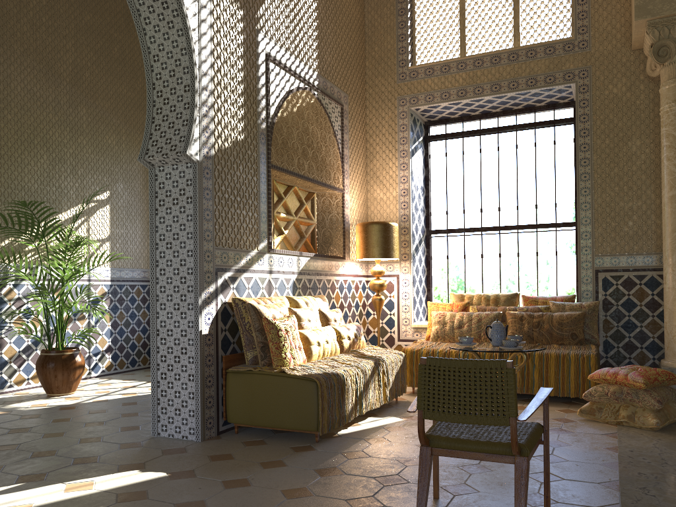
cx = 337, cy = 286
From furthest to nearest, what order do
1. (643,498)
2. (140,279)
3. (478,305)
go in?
(140,279), (478,305), (643,498)

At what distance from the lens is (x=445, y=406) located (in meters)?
3.83

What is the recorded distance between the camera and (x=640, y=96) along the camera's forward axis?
9.07 metres

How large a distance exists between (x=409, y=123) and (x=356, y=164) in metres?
1.23

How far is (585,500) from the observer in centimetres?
455

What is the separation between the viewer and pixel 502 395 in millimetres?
3684

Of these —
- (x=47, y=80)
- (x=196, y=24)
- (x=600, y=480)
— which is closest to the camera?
(x=600, y=480)

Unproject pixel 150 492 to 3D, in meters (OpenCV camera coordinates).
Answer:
(-1.55, 1.71, 4.86)

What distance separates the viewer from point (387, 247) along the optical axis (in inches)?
384

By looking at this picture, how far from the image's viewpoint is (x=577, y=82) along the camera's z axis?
9453 millimetres

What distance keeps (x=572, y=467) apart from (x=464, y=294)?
4.96 meters

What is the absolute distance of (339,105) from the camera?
32.7ft

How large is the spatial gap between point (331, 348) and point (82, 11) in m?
8.67

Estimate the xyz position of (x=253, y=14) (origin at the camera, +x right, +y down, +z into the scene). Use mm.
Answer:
(-1093, -3523, 7589)

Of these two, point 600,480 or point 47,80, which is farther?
point 47,80

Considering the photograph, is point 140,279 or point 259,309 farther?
point 140,279

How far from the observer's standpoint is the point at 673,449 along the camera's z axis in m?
5.94

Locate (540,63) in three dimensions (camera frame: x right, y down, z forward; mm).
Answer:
(3368, -3702, 9699)

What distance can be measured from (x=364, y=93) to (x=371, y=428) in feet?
21.7

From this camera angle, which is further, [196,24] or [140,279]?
[140,279]

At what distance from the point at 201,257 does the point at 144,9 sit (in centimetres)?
282

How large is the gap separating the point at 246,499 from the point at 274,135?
503 centimetres

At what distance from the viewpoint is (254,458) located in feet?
19.1
